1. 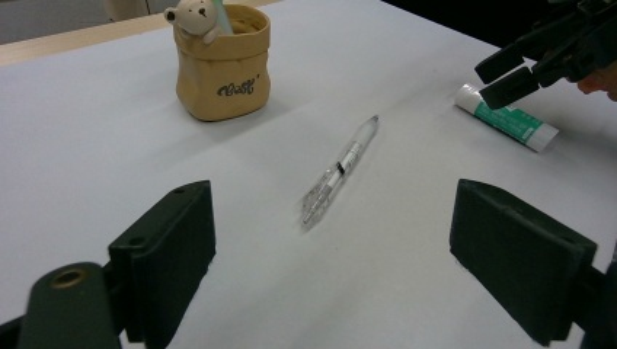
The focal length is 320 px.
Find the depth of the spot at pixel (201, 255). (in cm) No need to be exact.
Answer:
9
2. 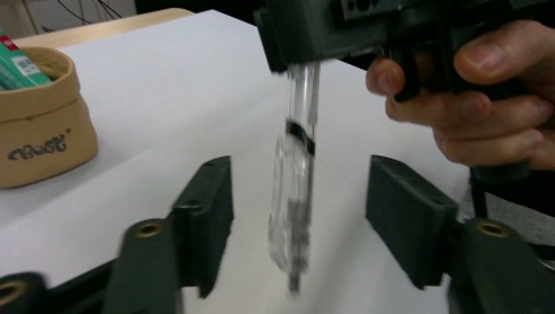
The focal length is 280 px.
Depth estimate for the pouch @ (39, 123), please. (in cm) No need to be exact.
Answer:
19
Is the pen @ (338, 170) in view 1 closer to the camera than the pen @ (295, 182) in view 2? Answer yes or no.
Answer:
no
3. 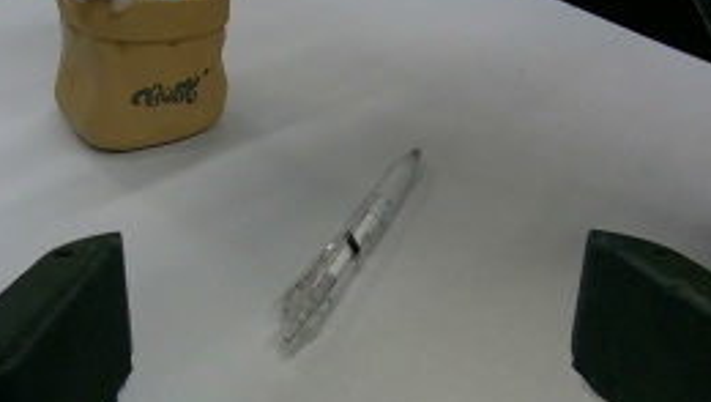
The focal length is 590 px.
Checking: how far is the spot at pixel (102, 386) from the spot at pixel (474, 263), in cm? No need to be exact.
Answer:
21
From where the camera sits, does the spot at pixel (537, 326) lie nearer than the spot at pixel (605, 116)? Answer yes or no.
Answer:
yes
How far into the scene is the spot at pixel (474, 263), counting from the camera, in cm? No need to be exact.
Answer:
28
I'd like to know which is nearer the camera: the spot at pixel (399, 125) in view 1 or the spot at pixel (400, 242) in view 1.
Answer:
spot at pixel (400, 242) in view 1
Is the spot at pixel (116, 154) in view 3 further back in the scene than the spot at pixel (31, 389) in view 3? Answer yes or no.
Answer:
yes
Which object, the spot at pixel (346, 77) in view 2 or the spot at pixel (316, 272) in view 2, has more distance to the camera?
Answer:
spot at pixel (346, 77) in view 2
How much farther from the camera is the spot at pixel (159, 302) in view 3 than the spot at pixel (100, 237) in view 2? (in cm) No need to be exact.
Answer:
3
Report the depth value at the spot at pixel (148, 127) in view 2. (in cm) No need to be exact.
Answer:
28
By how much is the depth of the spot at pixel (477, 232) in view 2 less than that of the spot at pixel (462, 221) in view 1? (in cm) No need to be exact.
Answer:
3
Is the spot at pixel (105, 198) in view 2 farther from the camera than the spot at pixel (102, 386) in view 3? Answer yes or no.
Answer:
yes
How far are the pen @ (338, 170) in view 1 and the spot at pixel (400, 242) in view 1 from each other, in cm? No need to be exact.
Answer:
7
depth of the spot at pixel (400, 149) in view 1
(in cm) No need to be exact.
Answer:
29
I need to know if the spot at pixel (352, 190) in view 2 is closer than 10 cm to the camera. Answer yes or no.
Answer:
no
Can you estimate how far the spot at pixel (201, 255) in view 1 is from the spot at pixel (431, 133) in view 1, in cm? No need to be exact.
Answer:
28
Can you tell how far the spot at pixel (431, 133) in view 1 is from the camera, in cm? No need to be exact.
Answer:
31
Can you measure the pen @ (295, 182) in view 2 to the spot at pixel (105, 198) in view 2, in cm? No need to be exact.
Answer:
18
